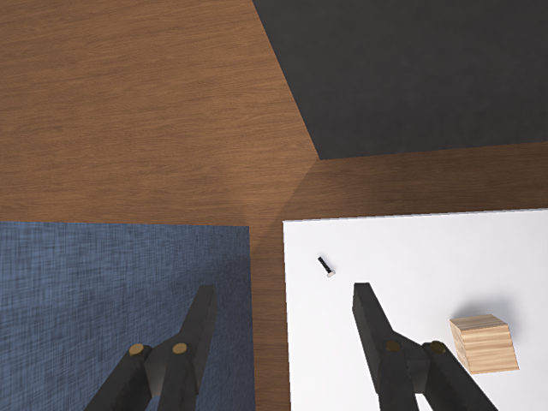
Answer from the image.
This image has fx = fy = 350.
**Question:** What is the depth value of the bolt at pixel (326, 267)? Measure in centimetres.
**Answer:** 38.3 centimetres.

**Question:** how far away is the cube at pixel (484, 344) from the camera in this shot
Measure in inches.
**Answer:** 12.4 inches.

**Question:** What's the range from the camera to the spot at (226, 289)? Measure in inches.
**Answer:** 38.6 inches.

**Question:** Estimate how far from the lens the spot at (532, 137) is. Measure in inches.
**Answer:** 39.3 inches.

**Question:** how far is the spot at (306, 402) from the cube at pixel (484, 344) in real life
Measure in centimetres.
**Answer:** 19.4 centimetres.

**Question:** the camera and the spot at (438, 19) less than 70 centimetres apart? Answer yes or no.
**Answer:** Yes.

